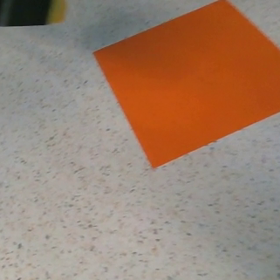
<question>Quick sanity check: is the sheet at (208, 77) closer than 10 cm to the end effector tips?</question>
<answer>No</answer>
